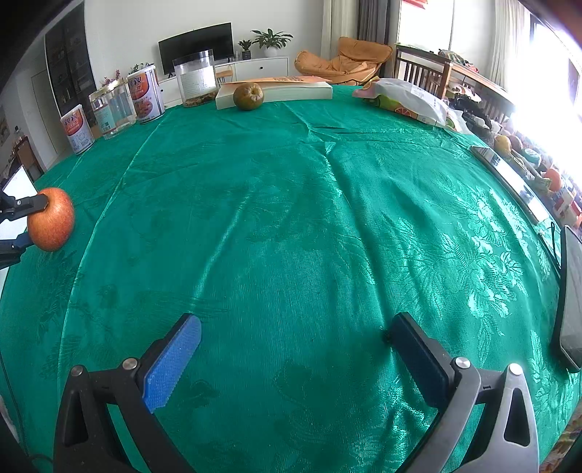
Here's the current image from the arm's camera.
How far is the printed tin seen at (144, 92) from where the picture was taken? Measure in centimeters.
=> 28.3 centimeters
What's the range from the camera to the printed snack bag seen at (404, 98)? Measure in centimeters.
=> 27.7 centimeters
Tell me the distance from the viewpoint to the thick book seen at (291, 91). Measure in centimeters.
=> 31.6 centimeters
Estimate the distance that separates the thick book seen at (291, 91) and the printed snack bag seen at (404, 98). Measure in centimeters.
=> 19.3 centimeters
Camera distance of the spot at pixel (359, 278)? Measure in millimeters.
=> 129 millimeters
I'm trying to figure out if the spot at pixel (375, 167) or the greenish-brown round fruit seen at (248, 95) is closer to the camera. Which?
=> The spot at pixel (375, 167)
